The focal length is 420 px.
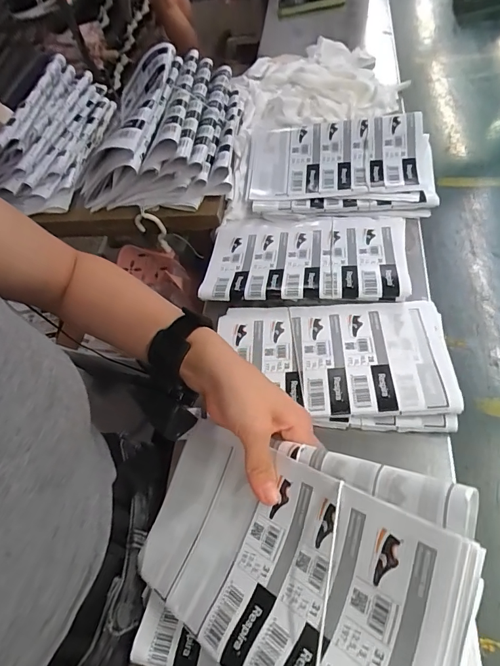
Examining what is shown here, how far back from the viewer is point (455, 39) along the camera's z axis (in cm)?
85.5

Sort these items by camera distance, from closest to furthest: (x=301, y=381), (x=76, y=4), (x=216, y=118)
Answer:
(x=301, y=381) → (x=216, y=118) → (x=76, y=4)

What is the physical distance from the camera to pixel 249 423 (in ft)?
0.987

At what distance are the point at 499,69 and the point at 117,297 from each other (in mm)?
800

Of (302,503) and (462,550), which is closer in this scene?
(462,550)

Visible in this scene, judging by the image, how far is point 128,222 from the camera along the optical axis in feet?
1.991

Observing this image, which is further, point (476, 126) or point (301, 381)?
point (476, 126)

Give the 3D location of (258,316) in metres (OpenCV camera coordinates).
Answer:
(0.010, -0.020, 0.488)

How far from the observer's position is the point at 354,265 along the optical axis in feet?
1.597

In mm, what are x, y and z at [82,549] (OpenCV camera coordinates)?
(-125, 162, 311)

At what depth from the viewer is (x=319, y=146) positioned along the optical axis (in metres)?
0.600

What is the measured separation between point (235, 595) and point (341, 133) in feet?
1.927

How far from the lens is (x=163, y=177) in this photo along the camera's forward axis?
0.561 meters

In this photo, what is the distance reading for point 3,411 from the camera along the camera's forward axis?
190 mm

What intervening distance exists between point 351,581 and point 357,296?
29.5 centimetres

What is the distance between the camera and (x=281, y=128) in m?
0.639

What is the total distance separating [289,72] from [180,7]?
56.44 inches

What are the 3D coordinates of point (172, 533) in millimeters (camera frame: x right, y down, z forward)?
(-66, 169, 351)

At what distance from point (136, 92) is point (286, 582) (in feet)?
2.250

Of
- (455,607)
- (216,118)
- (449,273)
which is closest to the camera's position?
(455,607)

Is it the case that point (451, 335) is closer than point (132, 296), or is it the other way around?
point (132, 296)

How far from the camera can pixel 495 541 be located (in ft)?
1.178
